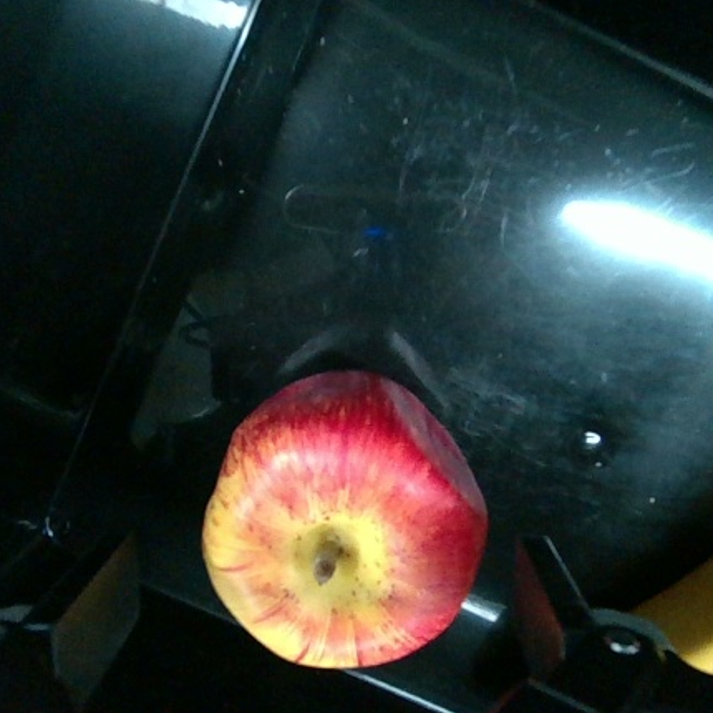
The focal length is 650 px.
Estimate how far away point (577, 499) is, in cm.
20.8
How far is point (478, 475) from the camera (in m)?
0.207
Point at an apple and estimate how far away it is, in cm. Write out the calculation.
Pixel: (345, 521)
Edges: (246, 417), (437, 634)
Size in pixels = √((437 − 246)² + (634 − 417)²) = 289 px
Real size ≈ 6.8 cm
Distance from the camera = focal length × real size ÷ size in pixels = 650 × 6.8 ÷ 289 = 15.3 cm
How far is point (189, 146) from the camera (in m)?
0.186
